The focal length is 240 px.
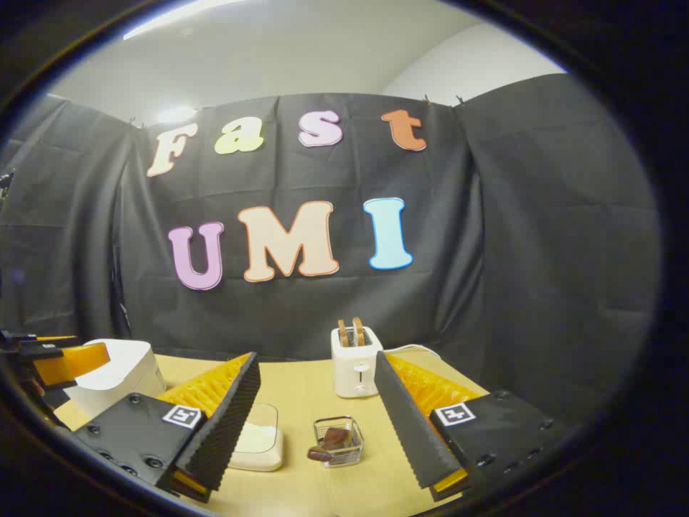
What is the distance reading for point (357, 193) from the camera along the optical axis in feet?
2.946

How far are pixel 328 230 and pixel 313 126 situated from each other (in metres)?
0.590

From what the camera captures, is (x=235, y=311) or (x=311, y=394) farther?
(x=235, y=311)

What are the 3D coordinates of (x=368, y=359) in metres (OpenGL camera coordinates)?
(0.063, -0.273, -0.503)

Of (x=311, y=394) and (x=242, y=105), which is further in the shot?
(x=242, y=105)

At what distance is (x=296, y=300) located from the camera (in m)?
0.845

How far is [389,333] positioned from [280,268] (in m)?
0.510

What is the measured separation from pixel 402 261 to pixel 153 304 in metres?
1.087

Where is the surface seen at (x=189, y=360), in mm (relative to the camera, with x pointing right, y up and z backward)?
(-597, -455, -666)

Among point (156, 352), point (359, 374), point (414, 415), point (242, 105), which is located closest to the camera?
point (414, 415)

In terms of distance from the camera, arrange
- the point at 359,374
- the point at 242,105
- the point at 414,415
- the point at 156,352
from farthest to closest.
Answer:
the point at 242,105
the point at 156,352
the point at 359,374
the point at 414,415

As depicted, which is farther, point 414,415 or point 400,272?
point 400,272

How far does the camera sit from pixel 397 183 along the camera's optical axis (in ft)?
3.012

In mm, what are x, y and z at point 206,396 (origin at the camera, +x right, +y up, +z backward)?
(-63, -74, -75)

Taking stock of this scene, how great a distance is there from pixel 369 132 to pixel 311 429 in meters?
1.256

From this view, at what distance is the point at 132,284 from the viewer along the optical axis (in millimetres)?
705

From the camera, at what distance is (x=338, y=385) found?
0.511m

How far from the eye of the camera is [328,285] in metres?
0.858

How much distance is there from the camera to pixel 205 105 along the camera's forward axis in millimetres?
862

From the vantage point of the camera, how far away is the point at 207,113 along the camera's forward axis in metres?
0.828

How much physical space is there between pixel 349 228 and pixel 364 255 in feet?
0.433

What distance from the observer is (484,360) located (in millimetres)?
813

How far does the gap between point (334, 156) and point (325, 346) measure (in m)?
0.895
